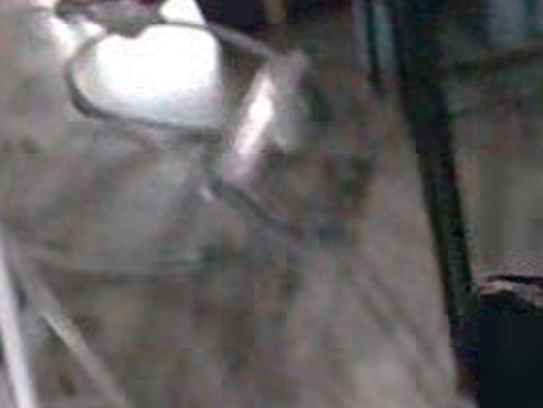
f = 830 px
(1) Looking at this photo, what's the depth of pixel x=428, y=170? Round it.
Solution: The distance between the lens and pixel x=428, y=170 is 86 cm.
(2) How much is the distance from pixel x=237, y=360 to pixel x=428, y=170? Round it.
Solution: Pixel x=237, y=360 and pixel x=428, y=170 are 41 cm apart.
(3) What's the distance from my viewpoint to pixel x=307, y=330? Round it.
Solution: The distance from the camera to pixel x=307, y=330 is 113 cm.
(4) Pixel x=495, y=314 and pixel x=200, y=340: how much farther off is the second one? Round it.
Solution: Relative to the camera, pixel x=200, y=340 is deeper than pixel x=495, y=314 by 106 cm.
